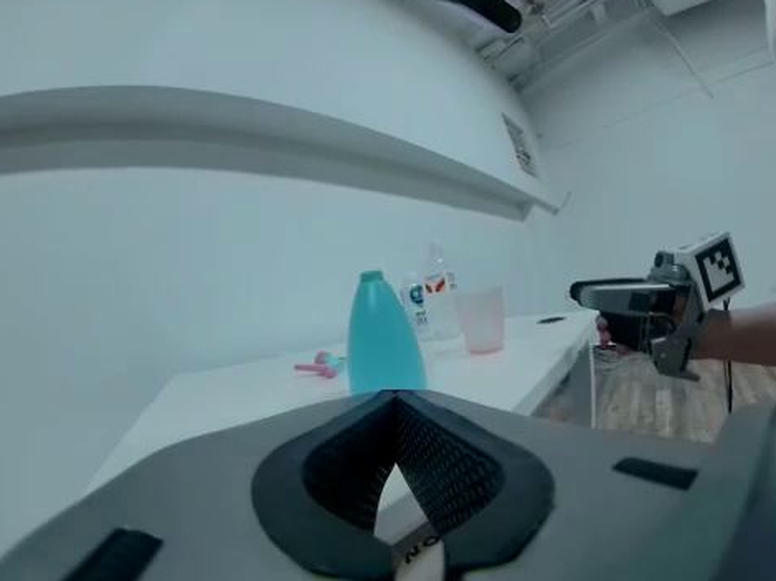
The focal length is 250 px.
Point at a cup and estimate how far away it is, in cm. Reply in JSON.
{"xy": [481, 312], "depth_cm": 35.7}
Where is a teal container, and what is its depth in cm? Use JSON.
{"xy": [385, 357], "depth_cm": 22.9}
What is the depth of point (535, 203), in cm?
190.2
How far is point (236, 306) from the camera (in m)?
0.632
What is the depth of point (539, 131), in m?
2.306
